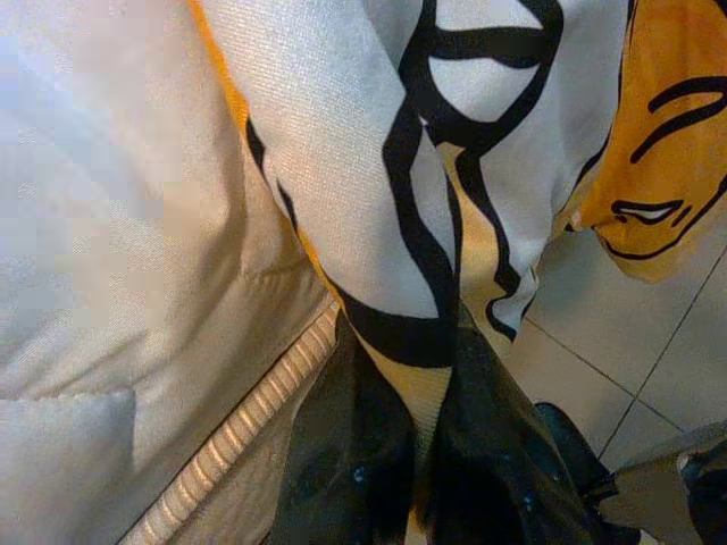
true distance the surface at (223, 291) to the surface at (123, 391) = 2.4 centimeters.
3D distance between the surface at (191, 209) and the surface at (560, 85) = 8.0 centimeters.
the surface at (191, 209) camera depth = 8.0 centimeters.
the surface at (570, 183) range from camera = 14.3 centimeters.
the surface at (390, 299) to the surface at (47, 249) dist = 5.8 centimeters.
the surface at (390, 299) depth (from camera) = 6.0 centimeters.
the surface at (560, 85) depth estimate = 9.9 centimeters.
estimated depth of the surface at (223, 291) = 8.6 centimeters.
